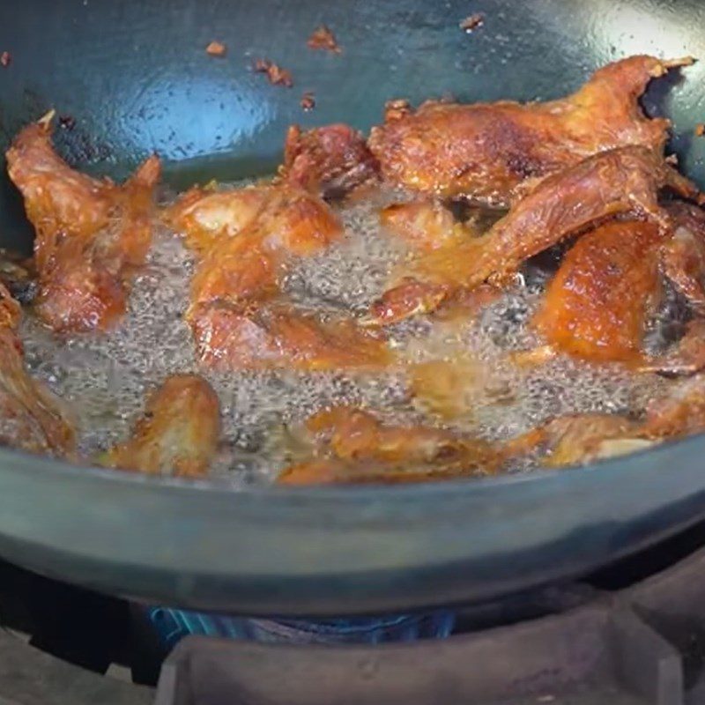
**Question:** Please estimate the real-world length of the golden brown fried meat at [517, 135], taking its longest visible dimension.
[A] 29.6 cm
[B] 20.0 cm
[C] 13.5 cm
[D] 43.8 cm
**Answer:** [C] 13.5 cm

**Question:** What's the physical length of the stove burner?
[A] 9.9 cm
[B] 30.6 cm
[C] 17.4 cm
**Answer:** [A] 9.9 cm

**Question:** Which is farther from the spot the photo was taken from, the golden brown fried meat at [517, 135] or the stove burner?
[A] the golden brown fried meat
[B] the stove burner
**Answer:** [A] the golden brown fried meat

